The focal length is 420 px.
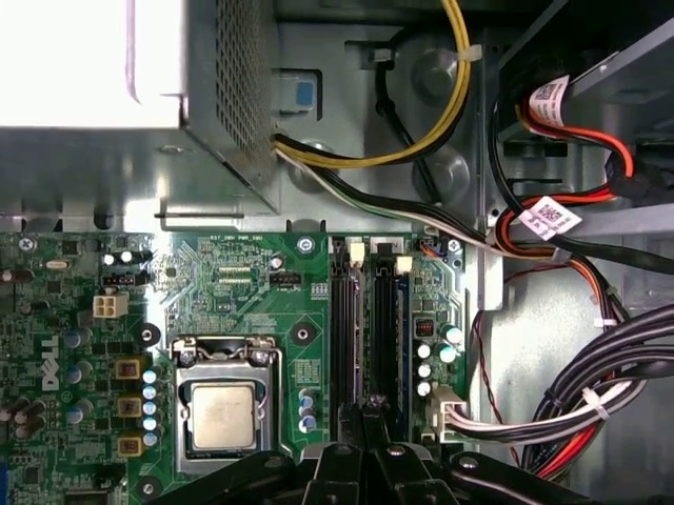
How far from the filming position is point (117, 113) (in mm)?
60

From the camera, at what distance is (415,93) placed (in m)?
0.216

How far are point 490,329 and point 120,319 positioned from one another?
0.616 ft

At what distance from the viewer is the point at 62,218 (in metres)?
0.205

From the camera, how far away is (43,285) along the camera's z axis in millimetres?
198

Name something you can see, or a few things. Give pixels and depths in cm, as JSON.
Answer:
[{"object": "power supply", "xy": [75, 62], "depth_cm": 6.0}]

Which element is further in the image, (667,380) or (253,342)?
(667,380)

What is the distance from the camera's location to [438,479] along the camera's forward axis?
8.7 centimetres

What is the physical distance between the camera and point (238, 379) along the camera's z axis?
0.650ft

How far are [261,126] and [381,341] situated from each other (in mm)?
108

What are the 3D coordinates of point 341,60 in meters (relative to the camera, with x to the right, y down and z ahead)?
(0.003, -0.102, 0.214)

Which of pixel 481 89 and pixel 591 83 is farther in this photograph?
pixel 481 89

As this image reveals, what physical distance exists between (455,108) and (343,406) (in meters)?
0.135

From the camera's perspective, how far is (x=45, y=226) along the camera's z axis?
0.203 metres

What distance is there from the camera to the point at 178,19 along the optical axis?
61mm

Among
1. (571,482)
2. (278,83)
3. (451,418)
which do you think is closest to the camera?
(451,418)

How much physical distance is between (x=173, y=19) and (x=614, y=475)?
0.955ft

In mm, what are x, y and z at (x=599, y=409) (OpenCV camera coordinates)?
(97, 55, 151)
